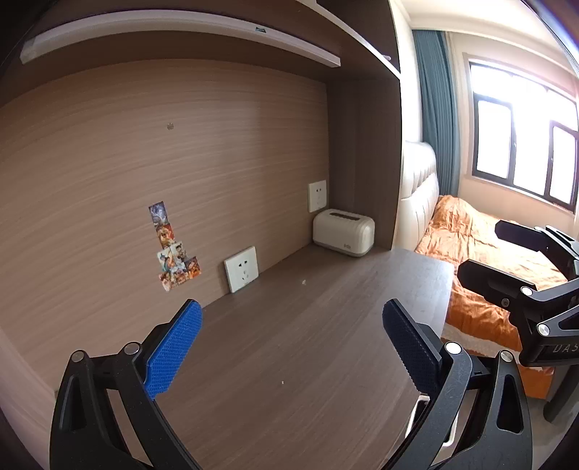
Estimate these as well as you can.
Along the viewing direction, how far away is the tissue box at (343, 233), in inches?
23.3 inches
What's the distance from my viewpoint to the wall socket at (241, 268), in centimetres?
48.7 centimetres
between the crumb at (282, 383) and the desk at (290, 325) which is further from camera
the desk
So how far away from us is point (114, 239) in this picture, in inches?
10.6 inches
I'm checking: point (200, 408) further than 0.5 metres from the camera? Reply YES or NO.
NO
